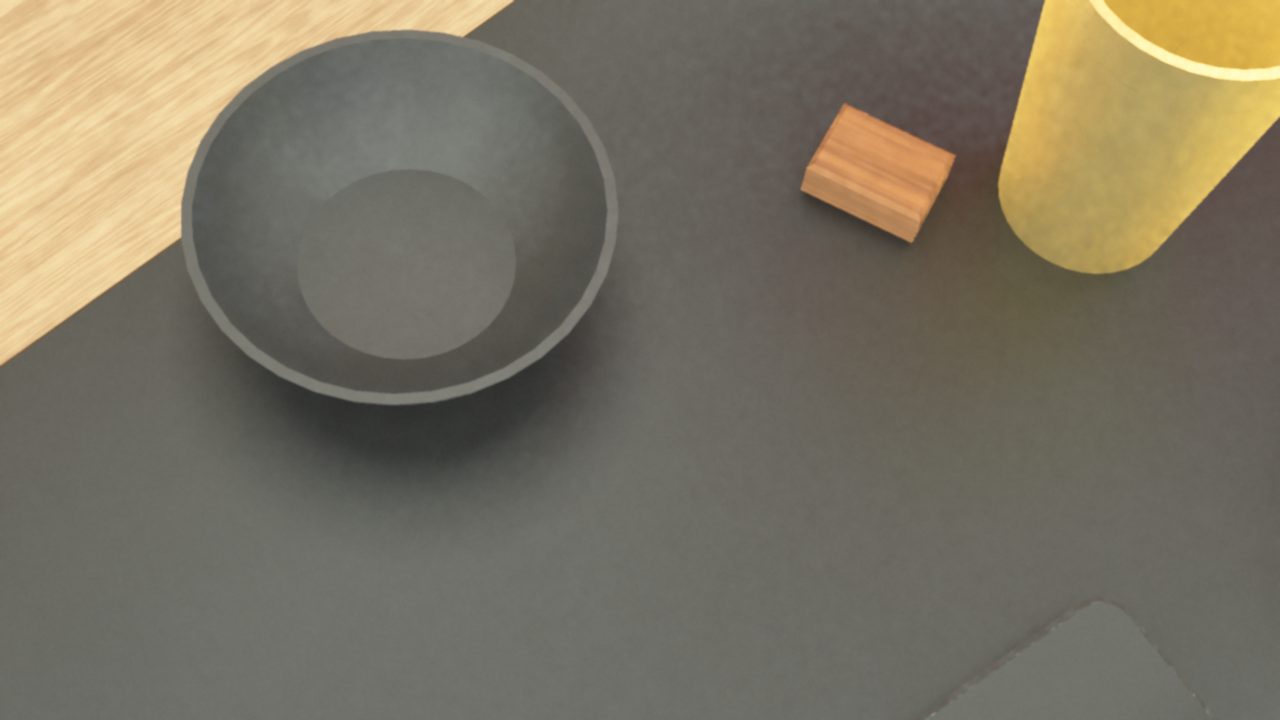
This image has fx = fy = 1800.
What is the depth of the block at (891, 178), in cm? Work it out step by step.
Physical size ≈ 3.7 cm
Edge pixels: (820, 144), (934, 199)
Size in pixels = √((934 − 820)² + (199 − 144)²) = 127 px
Depth = focal length × physical size ÷ size in pixels = 1800 × 3.7 ÷ 127 = 52.4 cm
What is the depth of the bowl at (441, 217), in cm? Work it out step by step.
Physical size ≈ 11.6 cm
Edge pixels: (181, 217), (617, 217)
Size in pixels = 617 − 181 = 436 px
Depth = focal length × physical size ÷ size in pixels = 1800 × 11.6 ÷ 436 = 47.9 cm
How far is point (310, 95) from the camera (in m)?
0.511
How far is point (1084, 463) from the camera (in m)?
0.502
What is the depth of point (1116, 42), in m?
0.429
